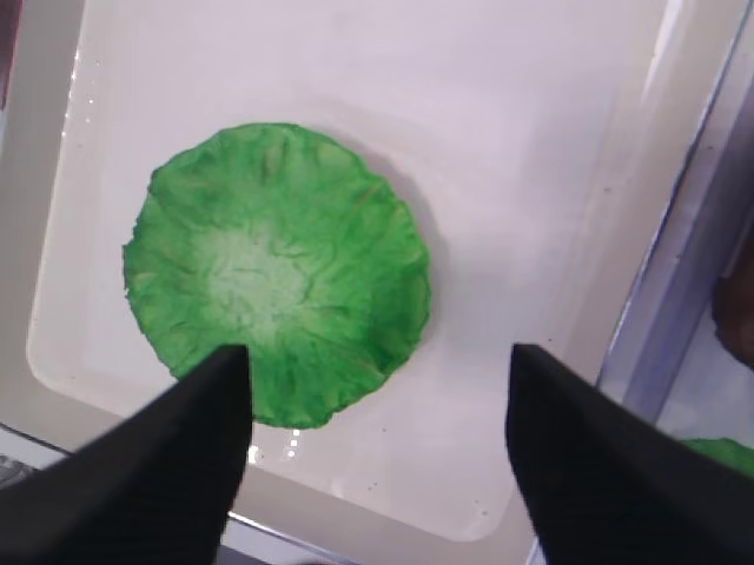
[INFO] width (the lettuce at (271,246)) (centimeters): 12
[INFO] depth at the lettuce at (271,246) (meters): 0.22
